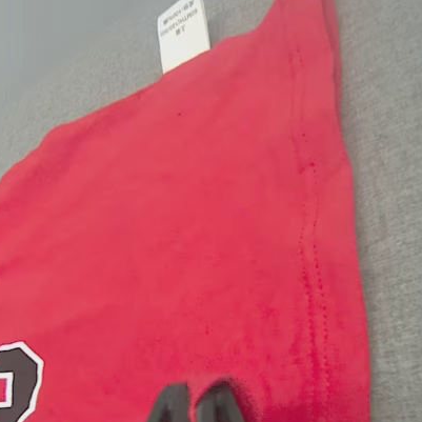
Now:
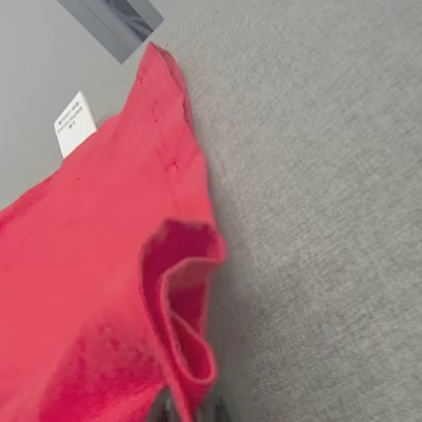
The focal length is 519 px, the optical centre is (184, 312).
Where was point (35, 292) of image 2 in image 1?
[122, 274]
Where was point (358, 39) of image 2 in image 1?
out of view
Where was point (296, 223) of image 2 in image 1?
out of view
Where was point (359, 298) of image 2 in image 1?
out of view
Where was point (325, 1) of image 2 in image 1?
out of view
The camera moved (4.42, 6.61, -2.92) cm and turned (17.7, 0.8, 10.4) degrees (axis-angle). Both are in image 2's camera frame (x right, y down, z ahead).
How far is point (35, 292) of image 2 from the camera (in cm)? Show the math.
In image 1: (122, 274)
Lens distortion: small
Without the rotation = (122, 274) rotated by (-17.7, -0.8, -10.4) degrees = (122, 449)
Shift in y = 449 - 292 = 157 px
Pixels from centre = 449 - 312 = 137 px
Depth = (focal length × move down - pixels from centre × move ahead) / shift = (519 × 6.61 - 137 × (-2.92)) / 157 = (3430.59 - (-400.04)) / 157 = 3830.63 / 157 = 24.4 cm
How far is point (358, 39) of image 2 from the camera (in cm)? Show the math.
In image 1: out of view, so can't triangulate
Depth ≈ 17.5 cm
